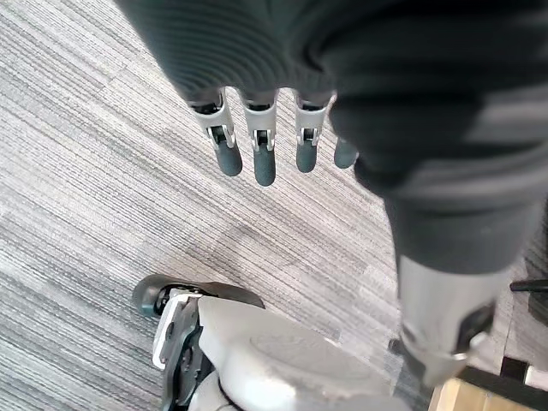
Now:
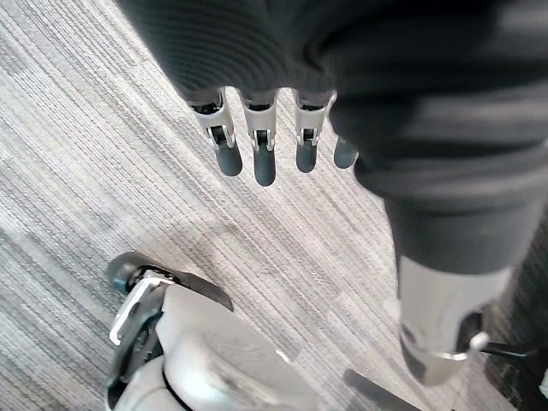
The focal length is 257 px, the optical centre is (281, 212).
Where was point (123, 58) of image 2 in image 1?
[90, 83]
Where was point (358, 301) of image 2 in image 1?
[387, 270]
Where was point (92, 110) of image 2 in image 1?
[74, 143]
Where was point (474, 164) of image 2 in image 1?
on the gripper
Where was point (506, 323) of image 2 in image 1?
[542, 256]
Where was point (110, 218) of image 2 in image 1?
[122, 247]
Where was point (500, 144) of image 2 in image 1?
on the gripper
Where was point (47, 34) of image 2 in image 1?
[8, 78]
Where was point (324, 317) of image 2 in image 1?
[357, 294]
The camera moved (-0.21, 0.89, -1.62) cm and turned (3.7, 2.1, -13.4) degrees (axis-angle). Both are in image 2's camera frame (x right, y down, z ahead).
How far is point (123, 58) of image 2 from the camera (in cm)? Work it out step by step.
Same point in image 1: (90, 83)
Lens distortion: small
Without the rotation = (90, 83) rotated by (-3.7, -2.1, 13.4) degrees = (115, 59)
Disparity in x = 115 - 123 = -8 px, too small to triangulate
Estimated depth ≈ 42.1 cm
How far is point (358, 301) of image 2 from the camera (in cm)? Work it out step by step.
Same point in image 1: (387, 270)
Lens distortion: small
Without the rotation = (387, 270) rotated by (-3.7, -2.1, 13.4) degrees = (360, 309)
Disparity in y = 309 - 301 = 8 px, too small to triangulate
Estimated depth ≈ 50.0 cm
